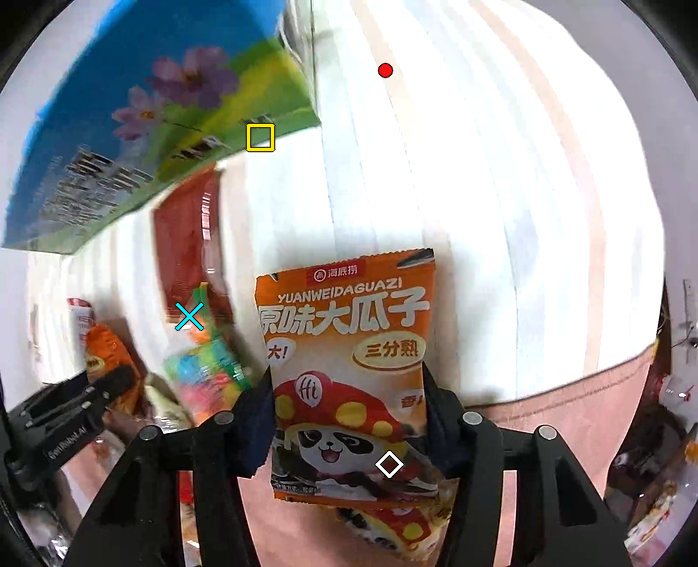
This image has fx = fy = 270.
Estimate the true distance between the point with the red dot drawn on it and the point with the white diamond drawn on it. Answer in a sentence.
The Euclidean distance from the point with the red dot drawn on it to the point with the white diamond drawn on it measures 174mm.
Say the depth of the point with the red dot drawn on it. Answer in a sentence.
The distance from the camera to the point with the red dot drawn on it is 102mm.
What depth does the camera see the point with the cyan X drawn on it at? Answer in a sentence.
The distance from the camera to the point with the cyan X drawn on it comes out to 135mm.
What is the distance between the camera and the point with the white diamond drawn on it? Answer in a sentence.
Looking through the camera, the point with the white diamond drawn on it is about 77mm away.
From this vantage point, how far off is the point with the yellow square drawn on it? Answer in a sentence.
From where the picture was taken, the point with the yellow square drawn on it is about 120mm away.
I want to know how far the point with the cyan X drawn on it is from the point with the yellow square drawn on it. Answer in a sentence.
The segment joining the point with the cyan X drawn on it and the point with the yellow square drawn on it has a length of 106mm.
